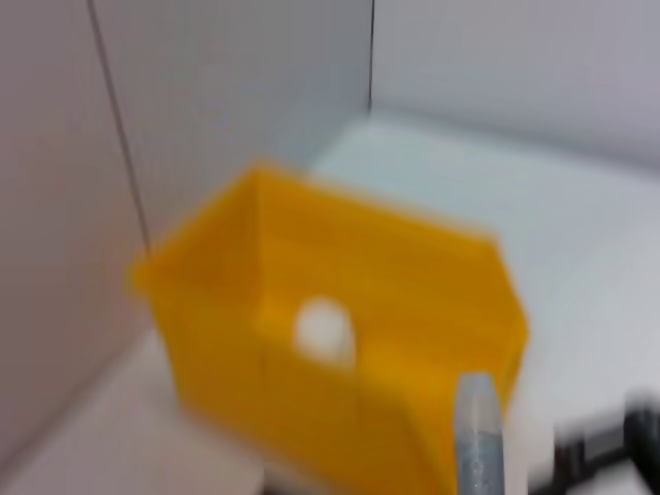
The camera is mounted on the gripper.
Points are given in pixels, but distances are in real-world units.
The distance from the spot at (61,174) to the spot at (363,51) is 449 mm.
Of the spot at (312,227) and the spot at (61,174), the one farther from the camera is the spot at (312,227).
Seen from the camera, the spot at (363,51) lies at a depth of 737 mm.
